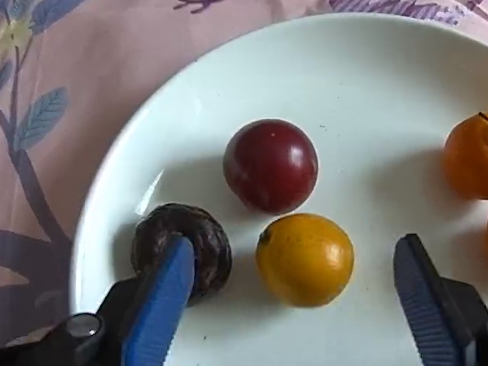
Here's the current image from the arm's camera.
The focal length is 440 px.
**In a mirrored copy of this image, which would be further left, the yellow-orange fruit at (304, 260) or the dark wrinkled fruit at (210, 248)?**
the yellow-orange fruit

**Which has fewer pixel columns between it and the image's right edge: the dark wrinkled fruit at (210, 248) or the yellow-orange fruit at (304, 260)?**
the yellow-orange fruit

**Was the camera aimed too far right to have the white plate at (363, 61) centred?**
no

